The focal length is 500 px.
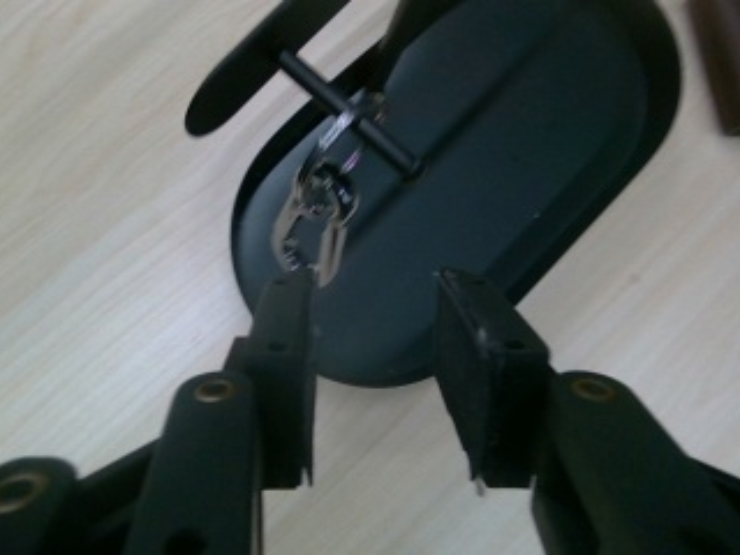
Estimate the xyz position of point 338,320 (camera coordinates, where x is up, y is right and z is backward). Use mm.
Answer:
(-24, -18, -283)

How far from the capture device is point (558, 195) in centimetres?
31.2

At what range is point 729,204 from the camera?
1.091 feet

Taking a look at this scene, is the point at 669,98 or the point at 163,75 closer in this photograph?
the point at 163,75

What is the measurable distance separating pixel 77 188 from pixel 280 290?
0.740 feet

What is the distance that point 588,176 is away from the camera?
0.317 metres

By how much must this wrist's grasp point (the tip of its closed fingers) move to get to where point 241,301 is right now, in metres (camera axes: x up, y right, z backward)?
(-0.007, -0.072, -0.160)

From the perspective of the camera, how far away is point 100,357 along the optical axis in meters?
0.257

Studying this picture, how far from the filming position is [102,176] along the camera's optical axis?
0.266 meters

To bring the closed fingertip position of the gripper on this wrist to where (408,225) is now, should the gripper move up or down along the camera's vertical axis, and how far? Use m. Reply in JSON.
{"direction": "up", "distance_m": 0.037}

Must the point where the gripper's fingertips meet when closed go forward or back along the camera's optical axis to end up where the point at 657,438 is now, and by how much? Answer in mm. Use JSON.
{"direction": "back", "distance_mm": 49}

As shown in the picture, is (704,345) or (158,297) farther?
(704,345)

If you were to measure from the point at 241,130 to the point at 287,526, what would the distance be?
22.1cm

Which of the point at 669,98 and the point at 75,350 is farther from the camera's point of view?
the point at 669,98

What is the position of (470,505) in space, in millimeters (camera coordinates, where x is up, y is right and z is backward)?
(-127, 55, -284)

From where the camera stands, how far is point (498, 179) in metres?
0.308

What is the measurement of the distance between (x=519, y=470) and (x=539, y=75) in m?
0.295

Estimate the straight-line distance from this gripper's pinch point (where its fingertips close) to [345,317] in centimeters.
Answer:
17.3

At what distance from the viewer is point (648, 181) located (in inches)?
12.78

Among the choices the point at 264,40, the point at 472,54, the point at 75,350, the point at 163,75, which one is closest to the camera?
the point at 264,40

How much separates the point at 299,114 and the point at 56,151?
0.137 metres

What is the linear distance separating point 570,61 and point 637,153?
0.071 m

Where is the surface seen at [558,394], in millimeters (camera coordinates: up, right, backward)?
(-16, 26, -72)

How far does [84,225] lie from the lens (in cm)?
26.2

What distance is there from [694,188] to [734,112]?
0.049m

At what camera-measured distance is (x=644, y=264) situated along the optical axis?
318mm

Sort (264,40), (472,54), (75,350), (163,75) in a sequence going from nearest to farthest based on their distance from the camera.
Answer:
(264,40), (75,350), (163,75), (472,54)
